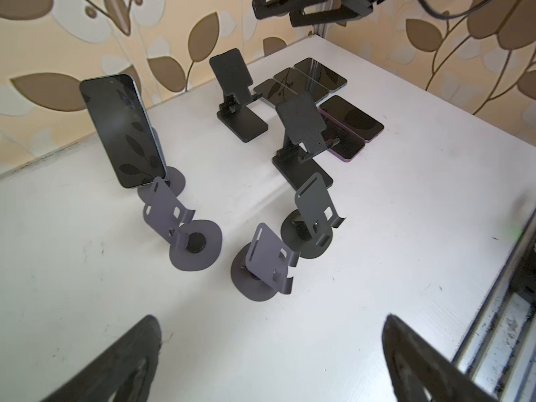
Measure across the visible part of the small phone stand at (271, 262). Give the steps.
Physical span ≈ 9.3 cm
Endpoints: (246, 296), (285, 244)
Apparent span = √((285 − 246)² + (296 − 244)²) = 65 px
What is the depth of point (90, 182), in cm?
42.7
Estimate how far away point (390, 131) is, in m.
0.509
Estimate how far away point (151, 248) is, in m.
0.359
